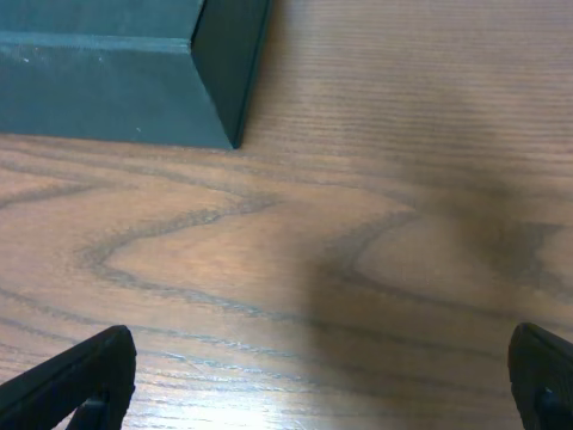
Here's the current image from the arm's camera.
camera range to point (457, 53): 25.5 cm.
point (321, 262) distance from point (75, 333): 13.7 cm.
camera range to point (42, 191): 25.1 cm.
range to point (80, 61): 18.3 cm.
camera depth of point (75, 333): 21.4 cm.
point (444, 194) camera distance: 21.9 cm.
depth of point (321, 262): 21.3 cm.
